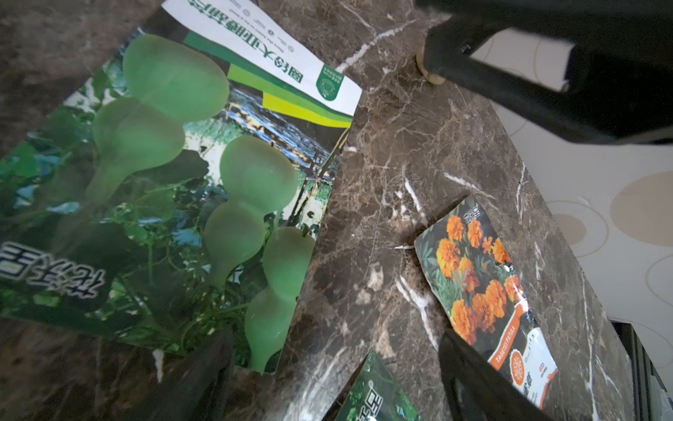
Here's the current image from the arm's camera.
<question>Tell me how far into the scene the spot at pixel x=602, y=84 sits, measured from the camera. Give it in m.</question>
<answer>0.089 m</answer>
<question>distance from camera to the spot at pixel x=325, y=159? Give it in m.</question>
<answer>0.151 m</answer>
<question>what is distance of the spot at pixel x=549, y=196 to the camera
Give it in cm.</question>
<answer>38.0 cm</answer>
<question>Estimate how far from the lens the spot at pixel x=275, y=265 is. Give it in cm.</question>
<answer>11.8 cm</answer>
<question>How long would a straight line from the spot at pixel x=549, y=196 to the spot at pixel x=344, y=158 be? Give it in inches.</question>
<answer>16.1 in</answer>
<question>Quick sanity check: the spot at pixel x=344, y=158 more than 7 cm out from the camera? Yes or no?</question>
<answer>Yes</answer>
